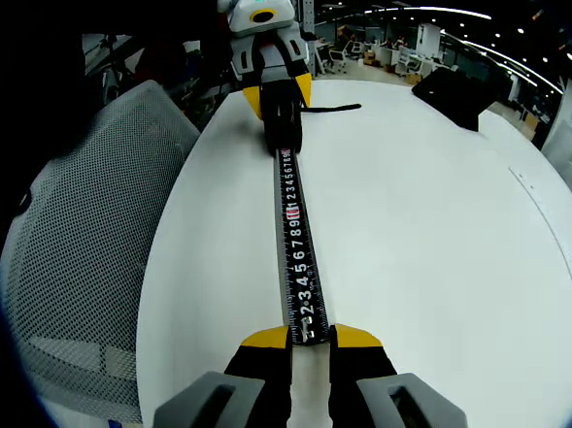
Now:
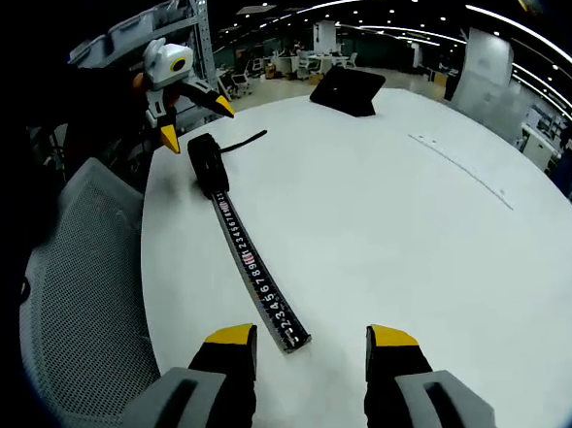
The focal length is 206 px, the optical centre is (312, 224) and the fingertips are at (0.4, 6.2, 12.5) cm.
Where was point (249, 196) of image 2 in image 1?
[319, 161]
